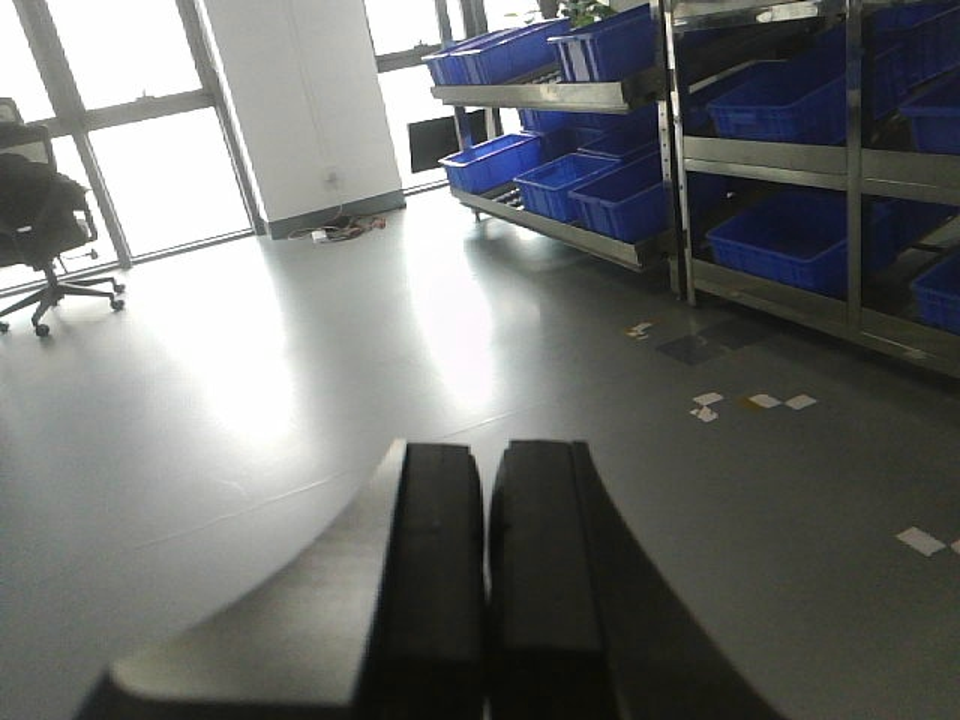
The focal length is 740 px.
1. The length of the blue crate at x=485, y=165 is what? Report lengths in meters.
0.51 metres
